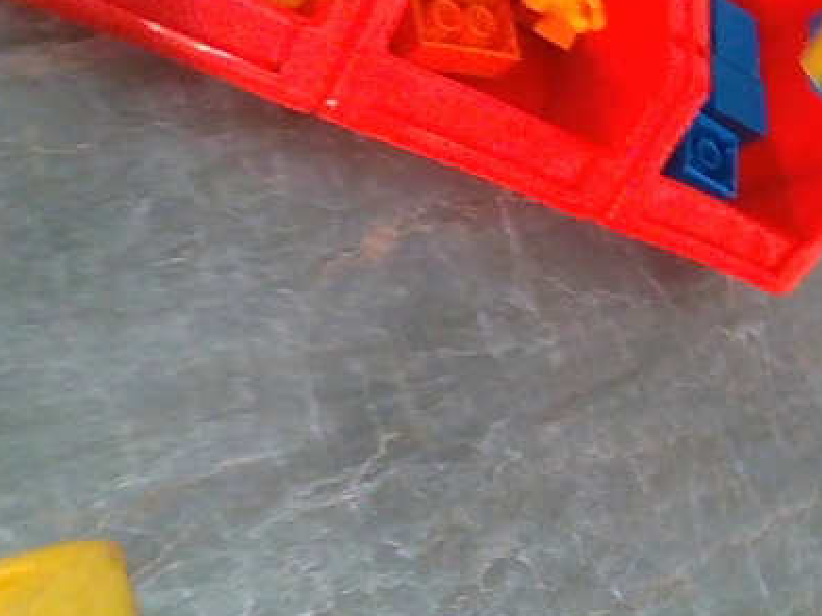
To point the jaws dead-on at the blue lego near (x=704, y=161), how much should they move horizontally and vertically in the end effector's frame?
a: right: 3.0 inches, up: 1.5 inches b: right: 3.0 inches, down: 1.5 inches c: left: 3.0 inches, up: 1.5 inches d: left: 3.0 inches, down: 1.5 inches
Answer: b
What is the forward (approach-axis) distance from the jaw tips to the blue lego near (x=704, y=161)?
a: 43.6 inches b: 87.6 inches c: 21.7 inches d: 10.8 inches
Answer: d
